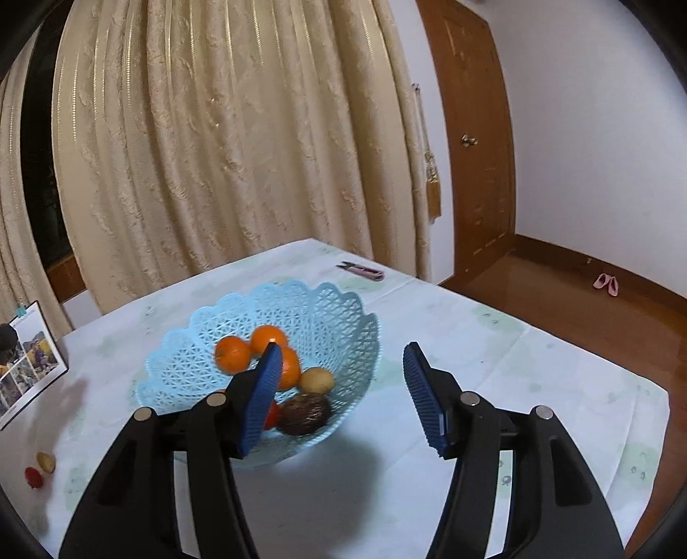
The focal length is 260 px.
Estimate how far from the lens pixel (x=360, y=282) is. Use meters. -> 0.377
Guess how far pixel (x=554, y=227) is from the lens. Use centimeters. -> 159.7
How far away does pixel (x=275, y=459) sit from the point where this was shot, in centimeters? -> 10.8
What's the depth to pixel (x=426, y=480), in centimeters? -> 12.5
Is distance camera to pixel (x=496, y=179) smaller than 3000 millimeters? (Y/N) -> Y
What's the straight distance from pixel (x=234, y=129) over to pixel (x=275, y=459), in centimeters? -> 68.6
